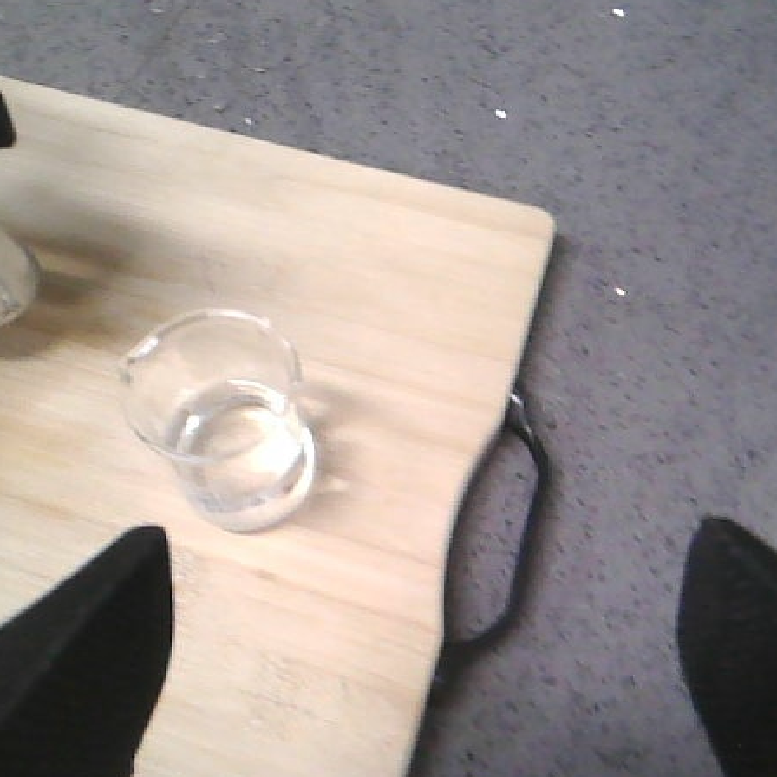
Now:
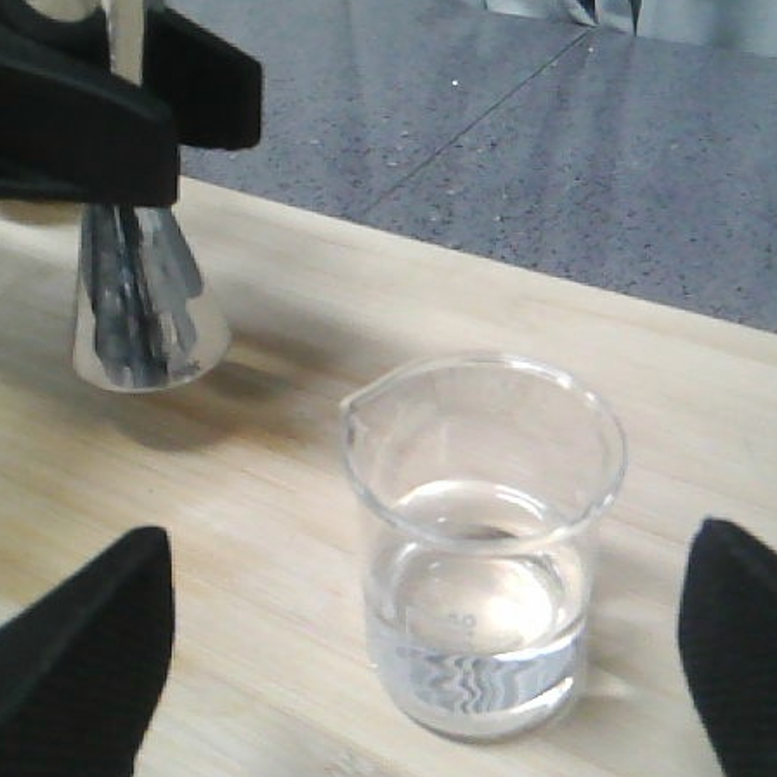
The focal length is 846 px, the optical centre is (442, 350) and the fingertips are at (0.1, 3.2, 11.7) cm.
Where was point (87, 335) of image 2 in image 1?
out of view
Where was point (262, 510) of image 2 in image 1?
[93, 396]
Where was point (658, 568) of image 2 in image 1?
[367, 400]
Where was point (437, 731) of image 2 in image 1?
[230, 529]
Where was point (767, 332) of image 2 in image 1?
[459, 189]
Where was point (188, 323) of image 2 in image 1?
[2, 284]
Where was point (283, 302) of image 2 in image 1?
[78, 204]
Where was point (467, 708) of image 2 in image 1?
[246, 513]
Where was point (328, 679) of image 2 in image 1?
[159, 508]
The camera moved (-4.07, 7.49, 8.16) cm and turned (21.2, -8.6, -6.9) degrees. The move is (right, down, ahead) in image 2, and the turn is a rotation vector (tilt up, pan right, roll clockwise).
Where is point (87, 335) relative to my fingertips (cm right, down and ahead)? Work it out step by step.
Same point in image 1: out of view, so can't triangulate
Depth by eye: about 21.1 cm
Right of the camera = (x - centre x) * depth / focal length = (87 - 442) * 21.1 / 846 = -8.9 cm
Down from the camera = (y - centre y) * depth / focal length = (335 - 350) * 21.1 / 846 = -0.4 cm
Offset = (right, down, depth) - fingertips = (-8.9, -0.4, 21.1) - (0.1, 3.2, 11.7) = (-9.0, -3.6, 9.4) cm
If I closed now, would that point be between the fingertips? no
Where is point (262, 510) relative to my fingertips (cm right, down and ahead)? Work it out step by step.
Same point in image 1: (93, 396)
Lens distortion: small
With the camera's turn undone = (93, 396) rotated by (-21.2, 8.6, 6.9) degrees = (190, 682)
Disparity in y = 682 - 510 = 172 px
Pixels from centre = 682 - 350 = 332 px
Depth = (focal length * move down - pixels from centre * move ahead) / disparity = (846 * 7.49 - 332 * 8.16) / 172 = (6336.54 - 2709.12) / 172 = 3627.42 / 172 = 21.1 cm
Right of the camera = (x - centre x) * depth / focal length = (262 - 442) * 21.1 / 846 = -4.5 cm
Down from the camera = (y - centre y) * depth / focal length = (510 - 350) * 21.1 / 846 = 4.0 cm
Offset = (right, down, depth) - fingertips = (-4.5, 4.0, 21.1) - (0.1, 3.2, 11.7) = (-4.6, 0.8, 9.4) cm
If I closed now, would that point be between the fingertips? no
